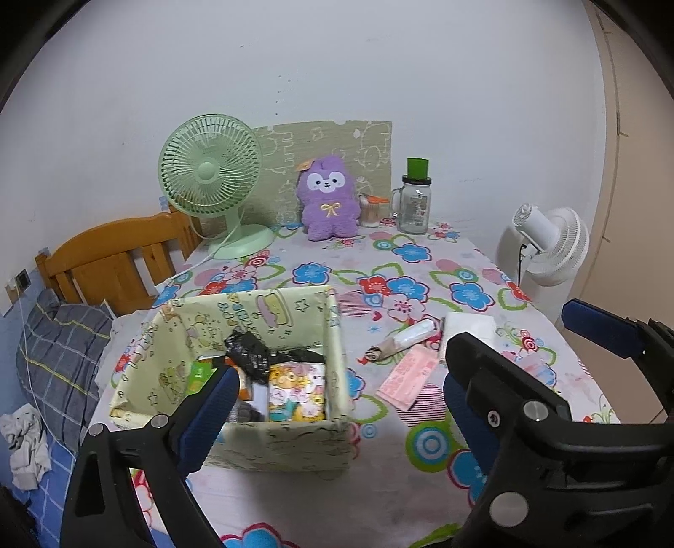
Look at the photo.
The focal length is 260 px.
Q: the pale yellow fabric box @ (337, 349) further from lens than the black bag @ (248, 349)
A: No.
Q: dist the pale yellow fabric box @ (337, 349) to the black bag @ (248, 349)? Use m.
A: Approximately 0.110m.
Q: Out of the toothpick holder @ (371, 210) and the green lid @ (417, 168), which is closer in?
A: The green lid sits closer.
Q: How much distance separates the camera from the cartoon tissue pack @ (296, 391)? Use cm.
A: It's 21.5cm away.
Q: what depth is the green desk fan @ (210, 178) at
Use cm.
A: About 41.4cm.
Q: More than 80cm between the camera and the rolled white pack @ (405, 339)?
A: No.
